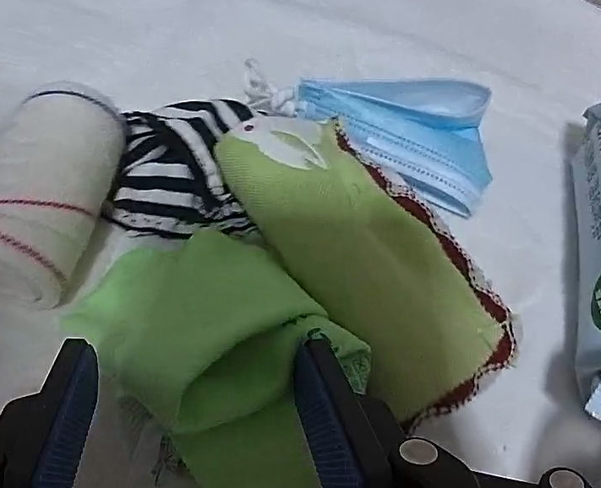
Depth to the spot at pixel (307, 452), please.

126 mm

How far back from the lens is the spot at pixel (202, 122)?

181 mm

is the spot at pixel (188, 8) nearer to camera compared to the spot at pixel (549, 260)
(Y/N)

N

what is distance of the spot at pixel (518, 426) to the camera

156 mm

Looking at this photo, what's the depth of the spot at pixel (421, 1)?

328 mm

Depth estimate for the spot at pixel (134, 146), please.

184 mm

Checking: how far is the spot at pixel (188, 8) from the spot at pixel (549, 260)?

246 mm

